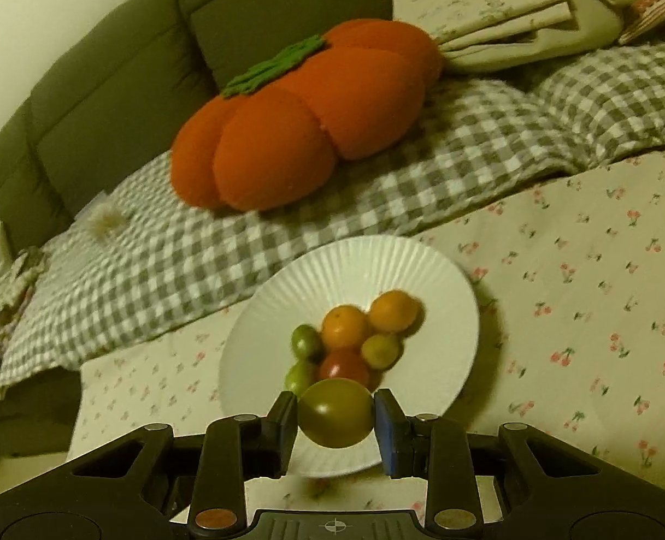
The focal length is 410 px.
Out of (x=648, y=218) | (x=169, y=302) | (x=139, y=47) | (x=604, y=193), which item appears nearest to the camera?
(x=648, y=218)

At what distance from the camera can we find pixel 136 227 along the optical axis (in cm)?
59.4

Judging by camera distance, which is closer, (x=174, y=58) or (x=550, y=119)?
(x=550, y=119)

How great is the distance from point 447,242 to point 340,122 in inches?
5.87

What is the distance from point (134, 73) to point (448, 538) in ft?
3.390

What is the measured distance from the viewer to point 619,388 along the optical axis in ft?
0.691

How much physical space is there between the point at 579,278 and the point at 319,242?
248mm

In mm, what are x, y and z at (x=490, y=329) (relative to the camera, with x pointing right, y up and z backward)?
(120, -44, -292)

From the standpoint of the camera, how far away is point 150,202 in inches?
26.17

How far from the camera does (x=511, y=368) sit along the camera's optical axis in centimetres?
26.2

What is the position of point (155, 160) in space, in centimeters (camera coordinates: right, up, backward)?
(-39.6, 25.1, -83.5)

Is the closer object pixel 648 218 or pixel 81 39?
pixel 648 218

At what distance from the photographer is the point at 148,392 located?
428 millimetres

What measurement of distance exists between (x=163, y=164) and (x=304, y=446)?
723 mm

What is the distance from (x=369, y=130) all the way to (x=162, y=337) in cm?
34.8

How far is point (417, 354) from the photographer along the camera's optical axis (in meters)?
0.291

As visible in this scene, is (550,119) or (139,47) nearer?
(550,119)

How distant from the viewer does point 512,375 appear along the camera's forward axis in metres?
0.258

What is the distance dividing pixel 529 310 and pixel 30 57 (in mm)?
1441

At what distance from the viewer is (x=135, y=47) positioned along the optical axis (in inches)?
30.89

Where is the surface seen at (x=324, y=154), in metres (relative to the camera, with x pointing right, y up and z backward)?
(-0.008, 0.110, -0.377)

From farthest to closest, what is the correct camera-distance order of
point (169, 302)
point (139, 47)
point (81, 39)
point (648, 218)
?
point (81, 39)
point (139, 47)
point (169, 302)
point (648, 218)

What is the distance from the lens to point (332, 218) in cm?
41.6
